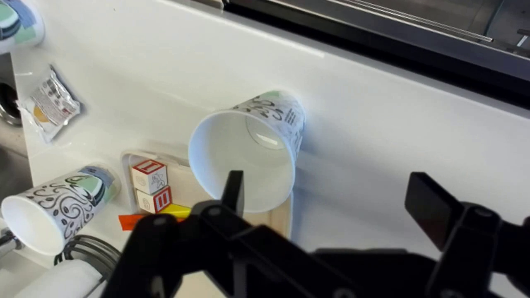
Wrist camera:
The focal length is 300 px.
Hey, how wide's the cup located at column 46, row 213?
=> 8 cm.
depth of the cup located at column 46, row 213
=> 34 cm.
